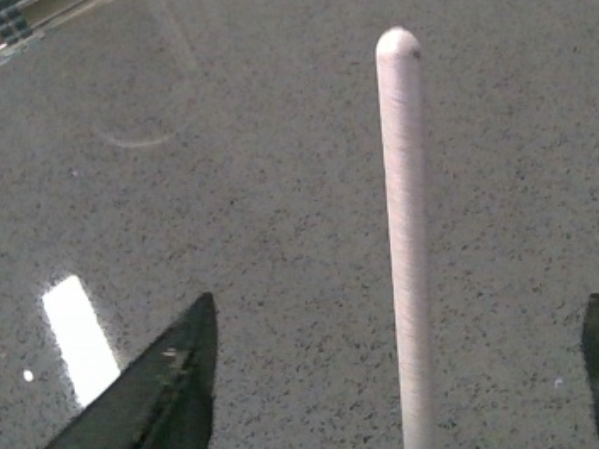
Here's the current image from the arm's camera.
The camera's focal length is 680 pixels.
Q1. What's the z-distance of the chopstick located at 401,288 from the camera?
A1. about 137 mm

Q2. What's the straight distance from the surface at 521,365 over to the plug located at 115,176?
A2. not in the image

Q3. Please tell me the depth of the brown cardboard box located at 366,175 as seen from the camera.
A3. not in frame

